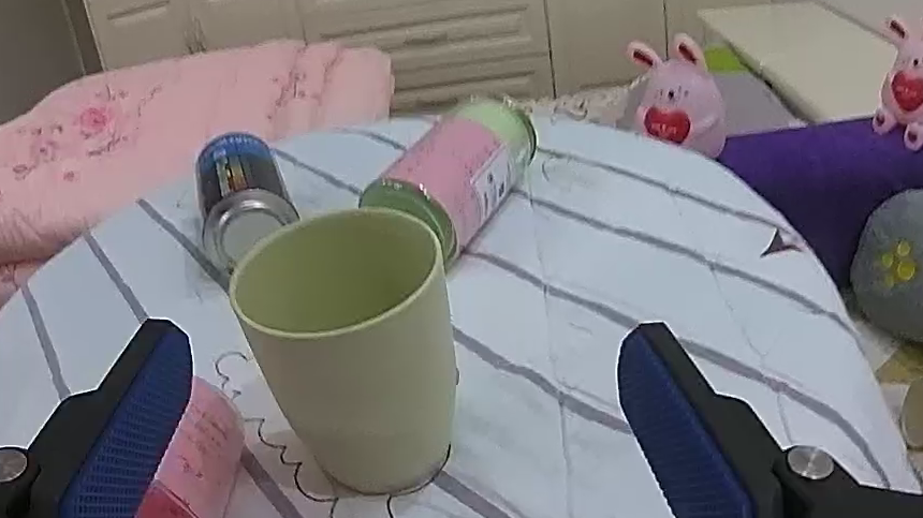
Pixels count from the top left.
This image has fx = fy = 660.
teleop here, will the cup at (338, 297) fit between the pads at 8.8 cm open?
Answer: yes
